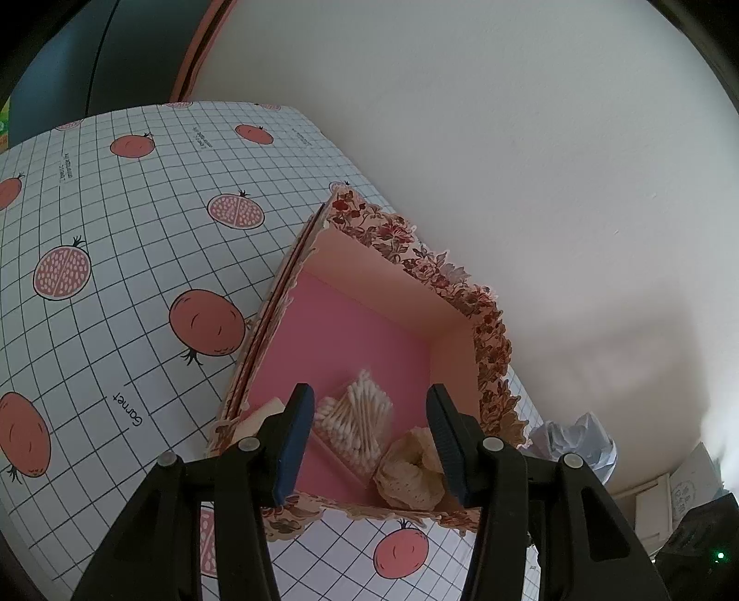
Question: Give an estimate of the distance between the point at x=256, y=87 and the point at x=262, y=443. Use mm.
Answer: 1011mm

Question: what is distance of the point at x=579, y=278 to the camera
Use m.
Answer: 0.432m

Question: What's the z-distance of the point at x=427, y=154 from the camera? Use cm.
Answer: 50.2cm

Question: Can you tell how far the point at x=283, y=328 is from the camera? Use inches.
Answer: 10.4in

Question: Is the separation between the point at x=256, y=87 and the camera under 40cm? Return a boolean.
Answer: False

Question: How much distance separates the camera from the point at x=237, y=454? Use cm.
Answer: 7.0cm

